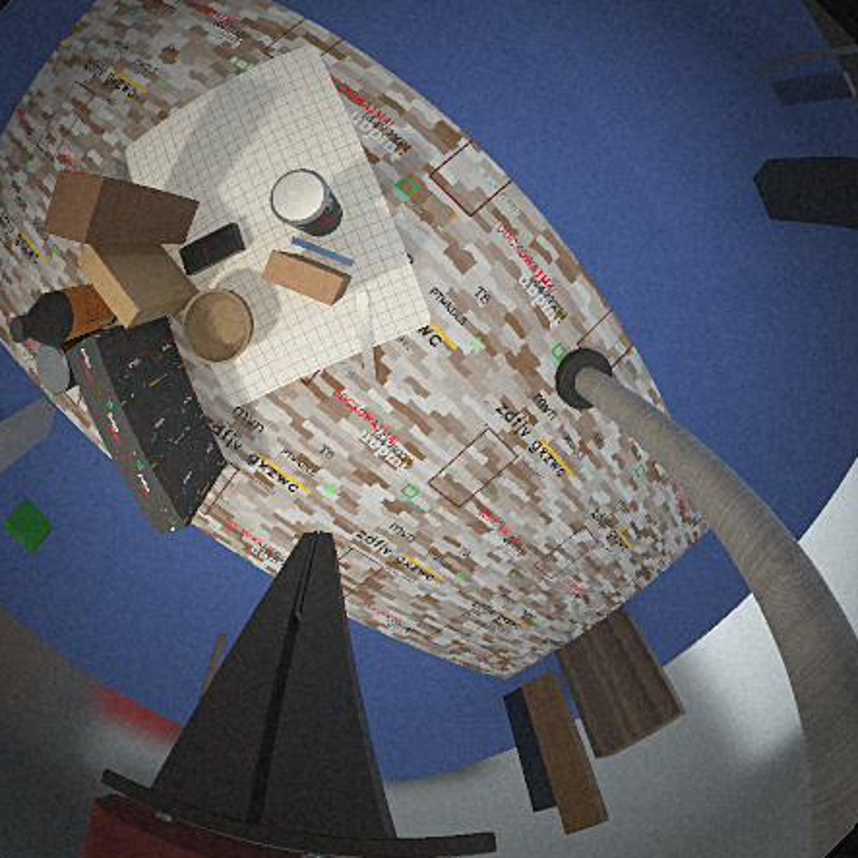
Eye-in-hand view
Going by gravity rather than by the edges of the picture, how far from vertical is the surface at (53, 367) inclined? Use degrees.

Around 89 deg.

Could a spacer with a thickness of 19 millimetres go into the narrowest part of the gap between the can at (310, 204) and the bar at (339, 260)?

No.

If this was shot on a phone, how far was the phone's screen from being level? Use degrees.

Around 26 deg.

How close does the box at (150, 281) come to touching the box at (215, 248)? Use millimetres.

Around 9 millimetres.

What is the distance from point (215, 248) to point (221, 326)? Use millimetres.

Around 101 millimetres.

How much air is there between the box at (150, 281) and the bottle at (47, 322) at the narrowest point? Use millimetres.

Around 68 millimetres.

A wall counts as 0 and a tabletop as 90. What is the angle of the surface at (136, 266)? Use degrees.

Around 0 deg.

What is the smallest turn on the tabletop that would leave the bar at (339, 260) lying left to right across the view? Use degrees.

Around 27 deg.

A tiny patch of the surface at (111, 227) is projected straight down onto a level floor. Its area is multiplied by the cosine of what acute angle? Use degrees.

Around 90 deg.

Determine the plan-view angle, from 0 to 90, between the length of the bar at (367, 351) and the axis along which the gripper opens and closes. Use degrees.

Around 89 deg.

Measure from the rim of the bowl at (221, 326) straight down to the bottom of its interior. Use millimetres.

Around 38 millimetres.

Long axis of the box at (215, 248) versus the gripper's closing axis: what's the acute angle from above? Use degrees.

Around 13 deg.

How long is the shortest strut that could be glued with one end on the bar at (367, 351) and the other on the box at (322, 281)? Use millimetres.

Around 12 millimetres.

